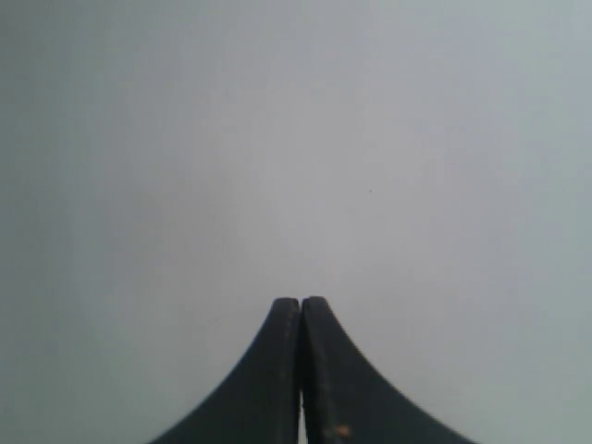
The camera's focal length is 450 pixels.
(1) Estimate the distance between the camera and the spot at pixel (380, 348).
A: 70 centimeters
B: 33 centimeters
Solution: A
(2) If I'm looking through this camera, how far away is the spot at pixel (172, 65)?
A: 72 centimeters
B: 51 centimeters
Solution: A
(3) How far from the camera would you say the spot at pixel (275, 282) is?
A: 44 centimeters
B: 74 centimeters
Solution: B
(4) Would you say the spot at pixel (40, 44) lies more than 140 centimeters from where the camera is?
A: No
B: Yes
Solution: A
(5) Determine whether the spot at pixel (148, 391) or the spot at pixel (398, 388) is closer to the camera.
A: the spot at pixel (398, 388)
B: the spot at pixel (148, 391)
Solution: A
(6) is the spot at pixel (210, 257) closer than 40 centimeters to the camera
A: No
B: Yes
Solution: A
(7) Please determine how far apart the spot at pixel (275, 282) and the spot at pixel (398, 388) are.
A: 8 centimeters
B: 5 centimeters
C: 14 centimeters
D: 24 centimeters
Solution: D
